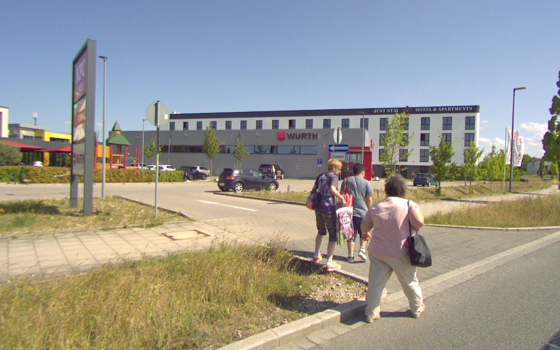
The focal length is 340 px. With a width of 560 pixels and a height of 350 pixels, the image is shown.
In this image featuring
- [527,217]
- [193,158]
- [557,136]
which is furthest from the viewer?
[193,158]

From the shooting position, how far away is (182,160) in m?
53.0

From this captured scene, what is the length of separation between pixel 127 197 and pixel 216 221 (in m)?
7.89

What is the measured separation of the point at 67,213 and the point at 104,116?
23.2 feet

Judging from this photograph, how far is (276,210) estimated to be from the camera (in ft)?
36.4

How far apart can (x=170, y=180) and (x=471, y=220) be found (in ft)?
86.2

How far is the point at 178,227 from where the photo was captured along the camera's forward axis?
7.99m

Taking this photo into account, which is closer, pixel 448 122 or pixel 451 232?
pixel 451 232

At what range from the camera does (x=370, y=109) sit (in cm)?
7261

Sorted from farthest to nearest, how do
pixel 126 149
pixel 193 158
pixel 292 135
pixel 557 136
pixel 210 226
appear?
pixel 126 149, pixel 193 158, pixel 292 135, pixel 557 136, pixel 210 226

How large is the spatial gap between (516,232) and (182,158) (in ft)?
162

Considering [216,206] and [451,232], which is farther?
[216,206]

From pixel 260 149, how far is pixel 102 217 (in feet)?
134

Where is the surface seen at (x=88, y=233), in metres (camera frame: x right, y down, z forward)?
(-3.99, 1.17, 7.12)

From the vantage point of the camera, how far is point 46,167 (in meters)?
24.0

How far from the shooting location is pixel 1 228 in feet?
22.8

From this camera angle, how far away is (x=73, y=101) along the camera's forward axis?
10.4 m

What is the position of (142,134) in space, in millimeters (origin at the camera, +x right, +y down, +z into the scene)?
(-22365, -6257, 55495)

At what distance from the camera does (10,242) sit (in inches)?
241

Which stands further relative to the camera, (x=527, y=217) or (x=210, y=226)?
(x=527, y=217)

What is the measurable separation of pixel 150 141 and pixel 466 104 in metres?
58.7

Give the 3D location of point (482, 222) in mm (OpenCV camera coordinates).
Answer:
(5638, 1270, 9441)

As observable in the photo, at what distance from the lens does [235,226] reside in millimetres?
8259
